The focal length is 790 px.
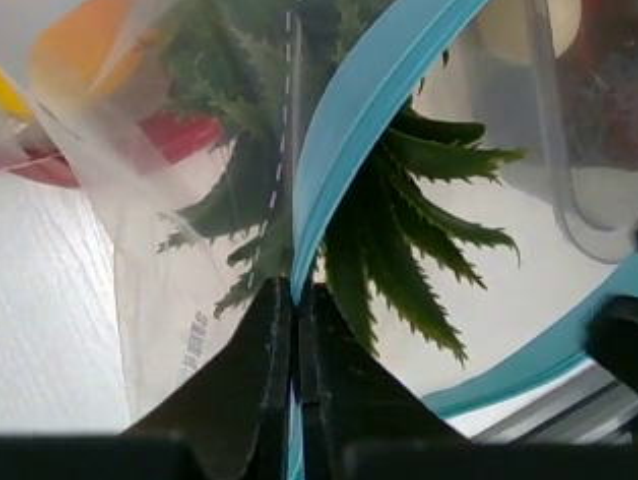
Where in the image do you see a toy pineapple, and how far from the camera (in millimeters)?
(401,236), 184 millimeters

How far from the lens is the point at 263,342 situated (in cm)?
11.0

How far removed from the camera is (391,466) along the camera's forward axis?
0.035 meters

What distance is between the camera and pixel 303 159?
4.94 inches

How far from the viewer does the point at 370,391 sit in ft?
0.304

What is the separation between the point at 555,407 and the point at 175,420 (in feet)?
1.480

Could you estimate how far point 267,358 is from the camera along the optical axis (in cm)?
10.3

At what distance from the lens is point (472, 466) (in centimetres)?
3.3

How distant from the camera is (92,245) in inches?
13.46

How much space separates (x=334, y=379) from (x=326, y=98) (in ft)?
0.157

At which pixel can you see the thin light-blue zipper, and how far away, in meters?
(441,9), 0.113 meters

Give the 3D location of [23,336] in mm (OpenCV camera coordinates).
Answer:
(-126, 41, 338)

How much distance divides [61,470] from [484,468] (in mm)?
17

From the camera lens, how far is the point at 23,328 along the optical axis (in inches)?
13.27

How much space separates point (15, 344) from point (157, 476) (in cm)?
33.0

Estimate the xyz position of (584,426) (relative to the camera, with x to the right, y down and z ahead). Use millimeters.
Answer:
(168, 118, 509)
